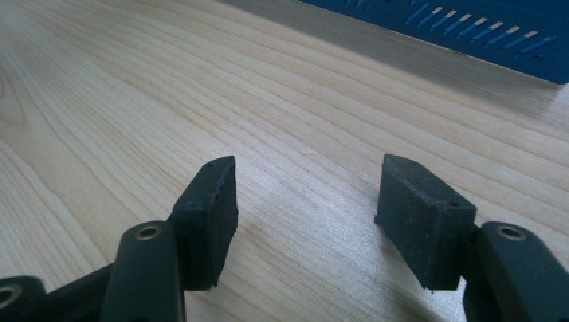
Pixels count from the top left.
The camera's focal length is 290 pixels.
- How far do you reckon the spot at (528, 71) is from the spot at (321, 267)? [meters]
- 0.128 meters
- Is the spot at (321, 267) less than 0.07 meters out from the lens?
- no
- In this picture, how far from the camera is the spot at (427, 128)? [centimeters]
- 12.5 centimeters
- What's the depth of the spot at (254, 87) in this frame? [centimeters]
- 15.5 centimeters
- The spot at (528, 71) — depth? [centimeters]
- 13.1 centimeters
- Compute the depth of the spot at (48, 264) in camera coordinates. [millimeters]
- 118 millimeters
